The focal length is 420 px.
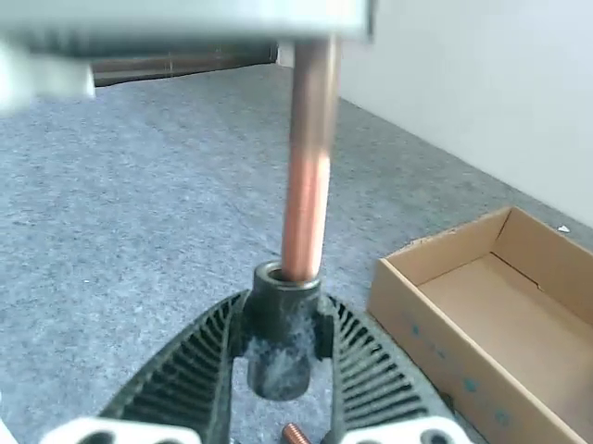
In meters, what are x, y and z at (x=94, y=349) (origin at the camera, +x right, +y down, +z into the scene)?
(-0.136, 0.081, 0.268)

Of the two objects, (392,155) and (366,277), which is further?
(392,155)

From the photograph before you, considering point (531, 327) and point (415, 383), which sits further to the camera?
point (531, 327)

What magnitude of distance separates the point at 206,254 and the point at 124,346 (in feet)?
0.325

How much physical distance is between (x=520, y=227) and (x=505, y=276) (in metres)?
0.044

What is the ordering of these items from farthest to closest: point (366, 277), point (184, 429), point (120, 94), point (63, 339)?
point (120, 94), point (366, 277), point (63, 339), point (184, 429)

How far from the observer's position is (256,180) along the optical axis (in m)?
0.446

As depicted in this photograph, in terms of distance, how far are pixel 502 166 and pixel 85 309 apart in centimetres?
45.2

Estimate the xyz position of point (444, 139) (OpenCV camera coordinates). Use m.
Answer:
(0.177, -0.108, 0.543)

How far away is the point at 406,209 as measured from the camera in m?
0.430

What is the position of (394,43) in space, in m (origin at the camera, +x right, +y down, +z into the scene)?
(0.115, -0.238, 0.559)

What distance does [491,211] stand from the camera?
0.443 meters

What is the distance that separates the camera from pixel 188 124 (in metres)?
0.534

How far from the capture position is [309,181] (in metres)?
0.111

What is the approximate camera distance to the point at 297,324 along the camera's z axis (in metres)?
0.111

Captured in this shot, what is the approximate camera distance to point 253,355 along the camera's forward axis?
0.116m

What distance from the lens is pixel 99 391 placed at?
0.809ft

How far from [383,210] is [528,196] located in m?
0.181

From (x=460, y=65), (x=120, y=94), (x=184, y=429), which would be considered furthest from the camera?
(x=120, y=94)

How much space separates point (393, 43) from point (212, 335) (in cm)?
54.5

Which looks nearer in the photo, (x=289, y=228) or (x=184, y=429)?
(x=184, y=429)

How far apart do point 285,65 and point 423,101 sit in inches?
12.02

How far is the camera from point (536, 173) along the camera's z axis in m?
0.466
